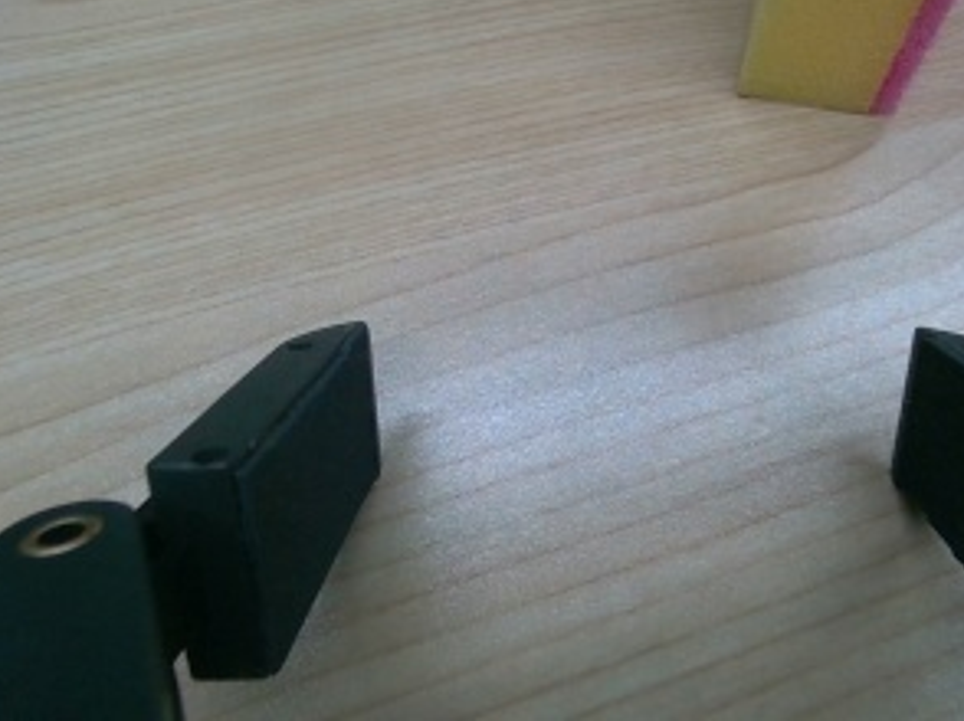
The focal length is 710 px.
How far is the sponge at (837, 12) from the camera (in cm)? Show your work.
True size ≈ 3.1 cm
Opposite edges: (756, 1), (938, 27)
Size in the image = √((938 − 756)² + (27 − 1)²) = 184 px
Distance = focal length × true size ÷ size in the image = 710 × 3.1 ÷ 184 = 12.0 cm
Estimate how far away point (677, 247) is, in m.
0.123
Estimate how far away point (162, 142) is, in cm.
13.4
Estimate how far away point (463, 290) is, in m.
0.119
